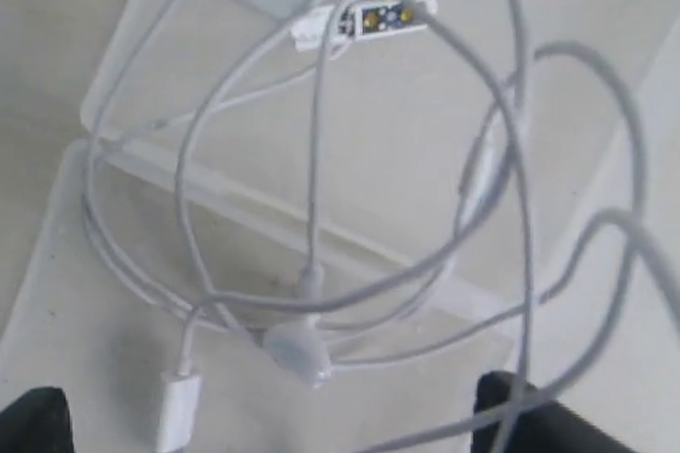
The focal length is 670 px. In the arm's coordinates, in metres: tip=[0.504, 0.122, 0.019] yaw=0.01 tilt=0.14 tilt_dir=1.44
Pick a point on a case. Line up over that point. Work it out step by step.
Case: pixel (45, 351)
Spot straight below the gripper: (261, 352)
Error right in the image ≈ -0.050 m
Error up in the image ≈ -0.001 m
Image right, in the arm's axes = (cos(yaw), sin(yaw)) = (cos(0.01), sin(0.01)) = (1.000, 0.010)
Image up, in the arm's axes = (-sin(yaw), cos(yaw)) = (-0.010, 1.000)
Move = error right × image right + error up × image up = -0.050 × (1.000, 0.010) + (-0.001) × (-0.010, 1.000) = (-0.050, -0.002) m
Target = tip + move = (0.504, 0.122) + (-0.050, -0.002) = (0.454, 0.120) m
Length of the move = √((-0.050)² + (-0.002)²) = 0.050 m
Lined up already (within 0.02 m)? 0.050 ≥ 0.02, so no
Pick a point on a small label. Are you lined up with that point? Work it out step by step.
Small label: pixel (372, 21)
Spot straight below the gripper: (261, 352)
Error right in the image ≈ 0.022 m
Error up in the image ≈ 0.074 m
Image right, in the arm's axes = (cos(yaw), sin(yaw)) = (cos(0.01), sin(0.01)) = (1.000, 0.010)
Image up, in the arm's axes = (-sin(yaw), cos(yaw)) = (-0.010, 1.000)
Move = error right × image right + error up × image up = 0.022 × (1.000, 0.010) + 0.074 × (-0.010, 1.000) = (0.021, 0.074) m
Target = tip + move = (0.504, 0.122) + (0.021, 0.074) = (0.525, 0.196) m
Length of the move = √(0.021² + 0.074²) = 0.077 m
Lined up (within 0.02 m)? 0.077 ≥ 0.02, so no
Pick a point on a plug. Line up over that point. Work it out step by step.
Plug: pixel (174, 422)
Spot straight below the gripper: (261, 352)
Error right in the image ≈ -0.020 m
Error up in the image ≈ -0.018 m
Image right, in the arm's axes = (cos(yaw), sin(yaw)) = (cos(0.01), sin(0.01)) = (1.000, 0.010)
Image up, in the arm's axes = (-sin(yaw), cos(yaw)) = (-0.010, 1.000)
Move = error right × image right + error up × image up = -0.020 × (1.000, 0.010) + (-0.018) × (-0.010, 1.000) = (-0.020, -0.018) m
Target = tip + move = (0.504, 0.122) + (-0.020, -0.018) = (0.484, 0.104) m
Length of the move = √((-0.020)² + (-0.018)²) = 0.027 m
Lined up already (within 0.02 m)? 0.027 ≥ 0.02, so no
